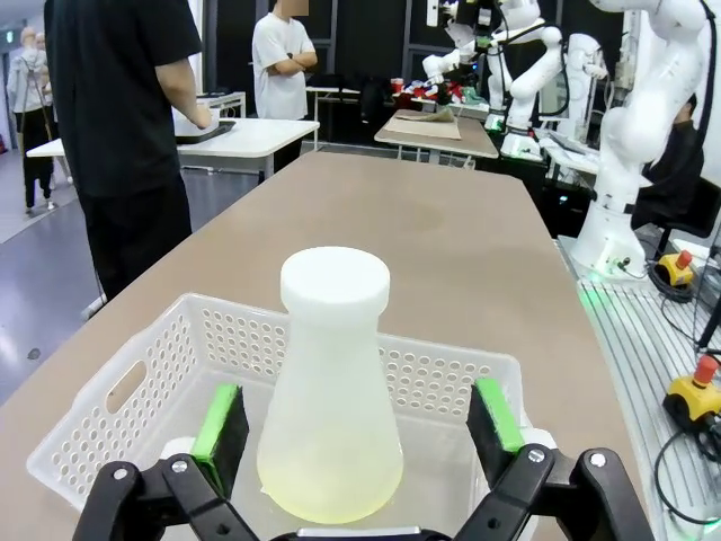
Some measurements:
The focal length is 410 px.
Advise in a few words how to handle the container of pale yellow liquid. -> Grip gently and keep upright
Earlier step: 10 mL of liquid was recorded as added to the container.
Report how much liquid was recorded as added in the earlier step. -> The earlier step recorded 10 mL of liquid added.
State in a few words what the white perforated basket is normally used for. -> Holding and carrying small items
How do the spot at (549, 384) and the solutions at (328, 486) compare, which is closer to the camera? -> The solutions at (328, 486).
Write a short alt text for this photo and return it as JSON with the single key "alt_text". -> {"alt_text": "A gripper with green-edged fingers over a white perforated basket holding a capped, frosted conical flask, with people and white robot arms in the background."}
